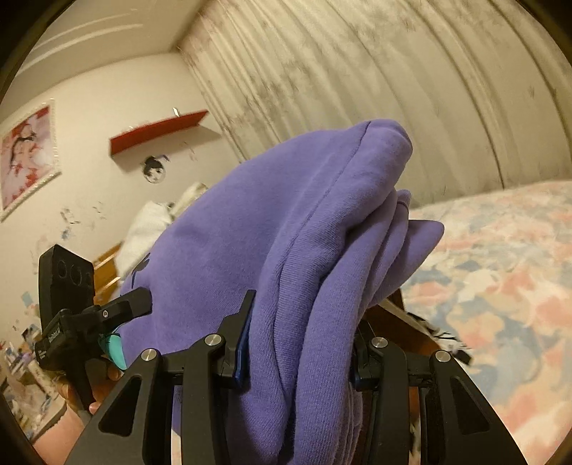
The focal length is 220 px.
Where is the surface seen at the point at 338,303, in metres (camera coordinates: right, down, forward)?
(0.019, 0.022, 0.079)

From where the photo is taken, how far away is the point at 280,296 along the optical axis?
0.09 meters

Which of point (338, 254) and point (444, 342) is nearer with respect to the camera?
point (338, 254)

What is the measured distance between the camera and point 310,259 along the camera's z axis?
0.09 meters

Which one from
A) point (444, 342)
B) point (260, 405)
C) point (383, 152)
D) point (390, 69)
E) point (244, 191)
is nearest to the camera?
point (260, 405)

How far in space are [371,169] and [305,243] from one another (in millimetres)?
47

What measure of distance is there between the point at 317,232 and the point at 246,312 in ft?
0.16

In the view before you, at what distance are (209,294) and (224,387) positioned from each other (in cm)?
6.6

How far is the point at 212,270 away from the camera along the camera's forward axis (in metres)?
0.13

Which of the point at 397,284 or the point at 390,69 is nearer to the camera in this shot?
the point at 397,284

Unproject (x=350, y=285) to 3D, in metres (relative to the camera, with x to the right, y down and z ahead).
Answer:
(0.024, 0.016, 0.082)

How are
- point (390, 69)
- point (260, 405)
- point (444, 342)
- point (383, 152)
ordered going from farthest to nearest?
point (390, 69) > point (444, 342) > point (383, 152) > point (260, 405)

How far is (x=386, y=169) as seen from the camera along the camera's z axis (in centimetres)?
9.3

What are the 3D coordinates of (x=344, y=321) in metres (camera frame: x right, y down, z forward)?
(0.020, 0.028, 0.075)

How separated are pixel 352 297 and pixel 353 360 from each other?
26 mm

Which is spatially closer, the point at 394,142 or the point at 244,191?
the point at 394,142

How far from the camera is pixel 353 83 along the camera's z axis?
2.834 ft

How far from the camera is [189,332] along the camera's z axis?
0.12 metres

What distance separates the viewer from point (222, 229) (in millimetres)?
137

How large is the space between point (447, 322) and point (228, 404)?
0.36 meters

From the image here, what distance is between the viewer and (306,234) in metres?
0.09

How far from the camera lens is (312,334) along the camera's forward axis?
0.07 m

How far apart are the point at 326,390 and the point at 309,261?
1.97 inches
